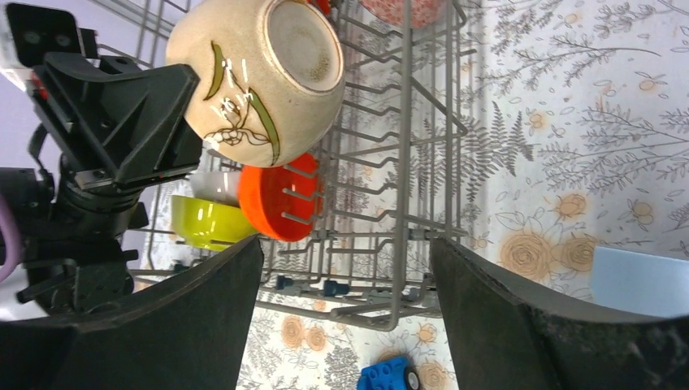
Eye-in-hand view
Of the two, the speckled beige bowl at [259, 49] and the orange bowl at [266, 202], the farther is the orange bowl.
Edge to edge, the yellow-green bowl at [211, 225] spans 5.4 centimeters.
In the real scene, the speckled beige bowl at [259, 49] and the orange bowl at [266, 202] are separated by 17.9 centimeters, point to point.
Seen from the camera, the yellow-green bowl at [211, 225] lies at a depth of 39.1 centimeters.
